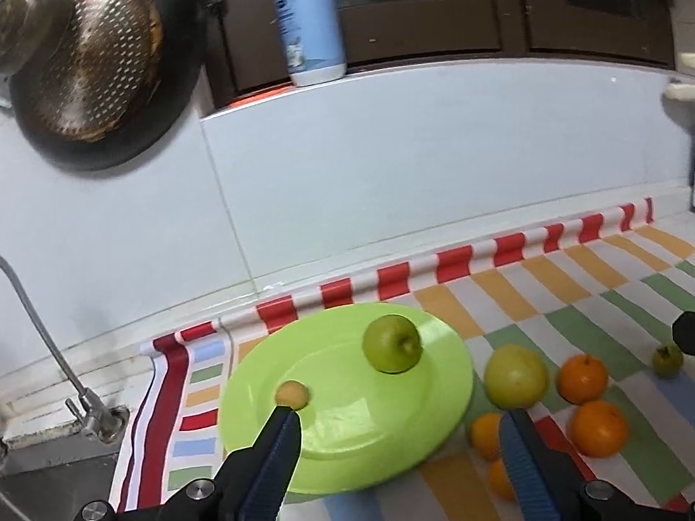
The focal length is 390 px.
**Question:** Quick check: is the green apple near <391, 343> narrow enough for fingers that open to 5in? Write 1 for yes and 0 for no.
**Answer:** 1

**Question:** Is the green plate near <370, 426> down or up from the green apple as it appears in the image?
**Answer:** down

